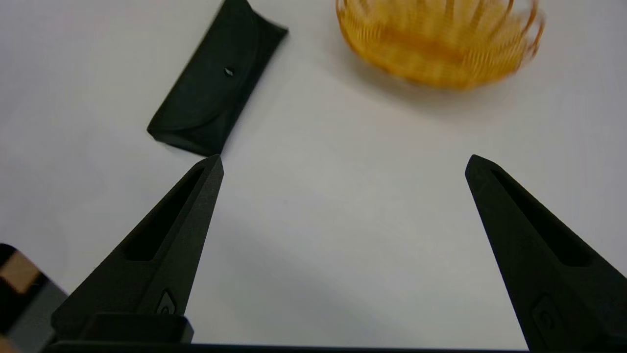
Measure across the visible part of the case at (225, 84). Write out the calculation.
Actual size ≈ 7.1 cm
Endpoints: (188, 62), (248, 98)
Size in pixels = √((248 - 188)² + (98 - 62)²) = 70 px
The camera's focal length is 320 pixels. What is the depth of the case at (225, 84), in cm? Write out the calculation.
Depth = focal length · actual size / size in pixels = 320 · 7.1 / 70 = 32.5 cm
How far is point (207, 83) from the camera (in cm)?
31.7
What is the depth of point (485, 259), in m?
0.277
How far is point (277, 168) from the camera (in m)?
0.317
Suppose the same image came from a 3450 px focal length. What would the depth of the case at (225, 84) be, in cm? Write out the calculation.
Depth = focal length · actual size / size in pixels = 3450 · 7.1 / 70 = 349.9 cm
